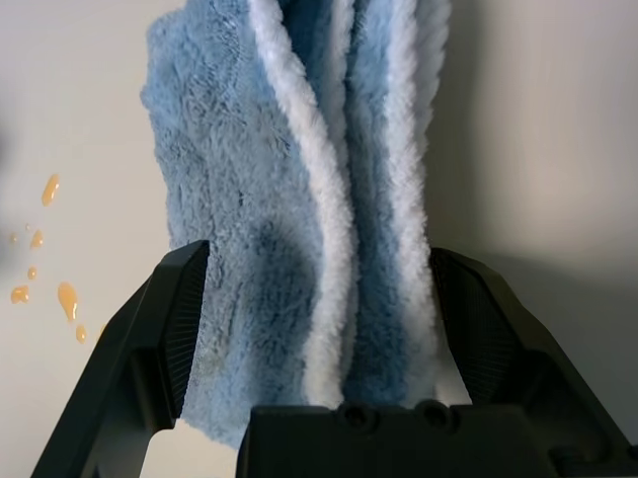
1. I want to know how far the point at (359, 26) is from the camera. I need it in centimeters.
11.1
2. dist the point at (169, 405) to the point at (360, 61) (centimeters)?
10.0
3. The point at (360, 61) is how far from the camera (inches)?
4.4
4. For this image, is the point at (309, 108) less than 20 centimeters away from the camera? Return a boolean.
true
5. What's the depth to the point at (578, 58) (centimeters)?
12.0
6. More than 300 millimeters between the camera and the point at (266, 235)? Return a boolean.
false
